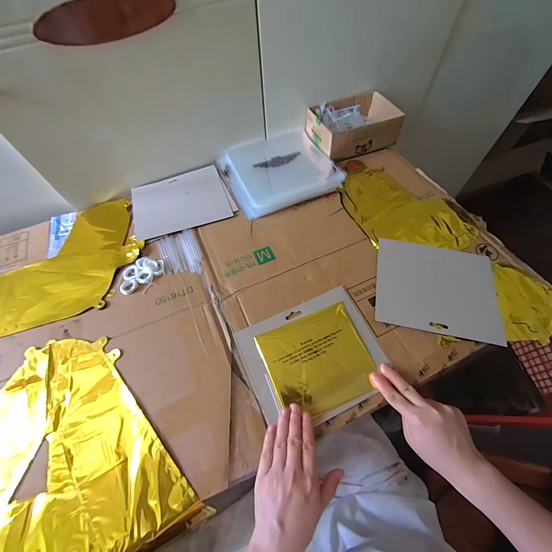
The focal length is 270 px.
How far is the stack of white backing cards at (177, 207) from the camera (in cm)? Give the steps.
Edges: (132, 218), (226, 190)
True span ~ 20.7 cm
Apparent span = sqrt((226 - 132)**2 + (218 - 190)**2) = 98 px
Depth = focal length * true span / apparent span = 270 * 20.7 / 98 = 57.0 cm
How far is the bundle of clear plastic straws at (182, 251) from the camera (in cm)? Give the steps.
Edges: (184, 230), (199, 274)
True span ~ 8.6 cm
Apparent span = sqrt((199 - 184)**2 + (274 - 230)**2) = 46 px
Depth = focal length * true span / apparent span = 270 * 8.6 / 46 = 50.5 cm
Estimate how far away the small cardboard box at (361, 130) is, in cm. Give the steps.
Edges: (309, 138), (403, 112)
True span ~ 23.2 cm
Apparent span = sqrt((403 - 309)**2 + (138 - 112)**2) = 98 px
Depth = focal length * true span / apparent span = 270 * 23.2 / 98 = 63.9 cm
